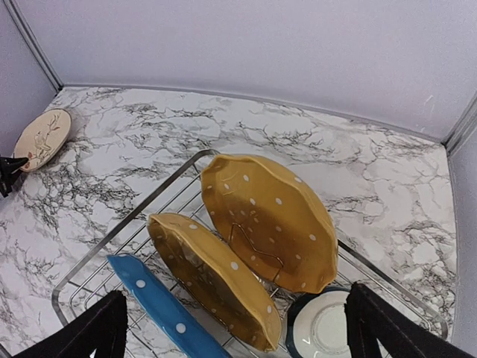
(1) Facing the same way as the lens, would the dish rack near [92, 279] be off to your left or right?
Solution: Left.
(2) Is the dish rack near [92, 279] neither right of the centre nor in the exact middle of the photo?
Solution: Yes.
